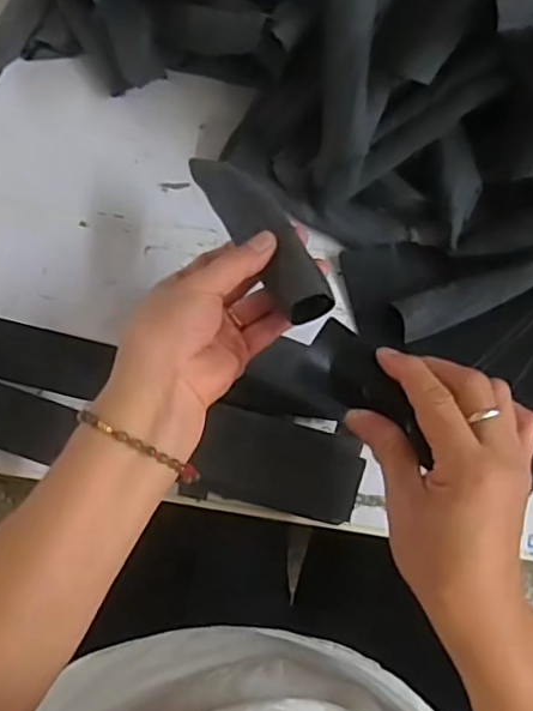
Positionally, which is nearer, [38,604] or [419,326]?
[38,604]

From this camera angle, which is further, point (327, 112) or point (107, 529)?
point (327, 112)

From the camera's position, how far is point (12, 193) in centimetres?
53.5

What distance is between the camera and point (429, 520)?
1.090 feet

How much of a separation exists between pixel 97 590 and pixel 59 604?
2.2 cm

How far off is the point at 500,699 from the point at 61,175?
18.47 inches

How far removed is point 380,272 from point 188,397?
216 millimetres

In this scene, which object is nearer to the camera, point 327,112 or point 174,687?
point 174,687

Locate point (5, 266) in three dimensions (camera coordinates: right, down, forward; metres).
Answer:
(-0.205, -0.070, 0.517)

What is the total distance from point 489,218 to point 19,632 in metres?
0.41

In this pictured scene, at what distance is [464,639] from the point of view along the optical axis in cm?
32.4

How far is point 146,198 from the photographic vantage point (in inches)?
21.11

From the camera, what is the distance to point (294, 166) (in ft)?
1.70

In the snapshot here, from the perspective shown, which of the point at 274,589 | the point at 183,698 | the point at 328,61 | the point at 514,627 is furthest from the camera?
the point at 274,589

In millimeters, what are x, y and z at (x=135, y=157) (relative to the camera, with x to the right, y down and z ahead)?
(-106, -160, 545)

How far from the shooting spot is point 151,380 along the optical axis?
0.36 m

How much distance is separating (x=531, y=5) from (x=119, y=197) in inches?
12.21

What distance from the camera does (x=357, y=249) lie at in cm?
52.3

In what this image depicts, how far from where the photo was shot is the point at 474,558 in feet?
1.05

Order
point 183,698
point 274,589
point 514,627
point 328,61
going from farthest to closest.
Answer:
point 274,589
point 328,61
point 183,698
point 514,627

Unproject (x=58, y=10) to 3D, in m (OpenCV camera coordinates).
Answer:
(-0.173, -0.286, 0.557)

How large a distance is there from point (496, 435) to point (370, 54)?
259 millimetres

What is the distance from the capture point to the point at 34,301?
51.2 centimetres
